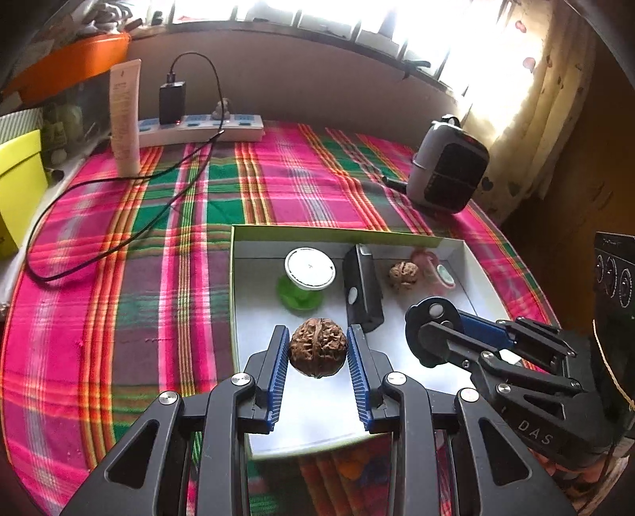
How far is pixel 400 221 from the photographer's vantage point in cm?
29.2

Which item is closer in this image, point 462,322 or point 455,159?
point 462,322

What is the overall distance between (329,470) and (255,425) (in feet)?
0.290

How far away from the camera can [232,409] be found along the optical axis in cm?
6.3

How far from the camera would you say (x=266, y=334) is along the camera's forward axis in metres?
0.156

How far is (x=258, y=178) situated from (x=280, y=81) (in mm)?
336

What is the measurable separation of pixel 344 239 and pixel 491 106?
0.775 meters

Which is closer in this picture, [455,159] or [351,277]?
[351,277]

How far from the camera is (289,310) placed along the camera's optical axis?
0.564 ft

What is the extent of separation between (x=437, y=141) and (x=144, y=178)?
1.202 feet

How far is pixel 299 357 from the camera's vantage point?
0.348ft

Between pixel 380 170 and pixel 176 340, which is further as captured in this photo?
pixel 380 170

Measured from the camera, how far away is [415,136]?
60.3 cm

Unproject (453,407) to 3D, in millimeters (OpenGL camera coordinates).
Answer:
(46, -46, -64)

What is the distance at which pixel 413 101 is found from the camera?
516 millimetres

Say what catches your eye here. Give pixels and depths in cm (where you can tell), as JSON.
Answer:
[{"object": "charger", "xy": [172, 103], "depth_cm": 25.8}, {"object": "black cable", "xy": [118, 244]}, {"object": "plaid tablecloth", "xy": [158, 246], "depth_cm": 17.5}, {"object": "brown walnut", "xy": [317, 353], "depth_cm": 10.5}, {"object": "white-topped green spool", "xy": [307, 278], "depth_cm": 15.4}, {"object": "white box", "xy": [470, 261], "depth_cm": 23.1}]

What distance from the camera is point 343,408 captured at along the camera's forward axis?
137 mm

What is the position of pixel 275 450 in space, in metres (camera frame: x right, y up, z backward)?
(-0.024, -0.103, -0.110)
